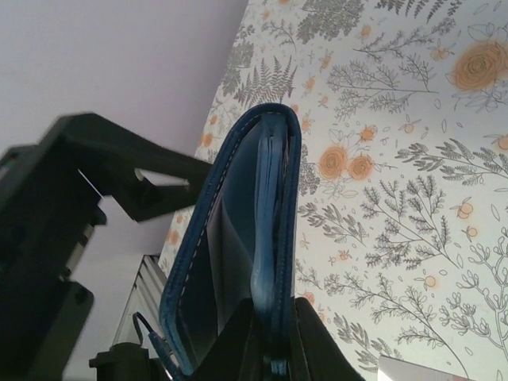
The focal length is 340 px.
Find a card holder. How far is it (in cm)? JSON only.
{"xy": [234, 259], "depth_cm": 10.6}
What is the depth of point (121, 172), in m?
0.176
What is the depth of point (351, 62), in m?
0.417
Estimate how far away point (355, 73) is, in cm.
40.7
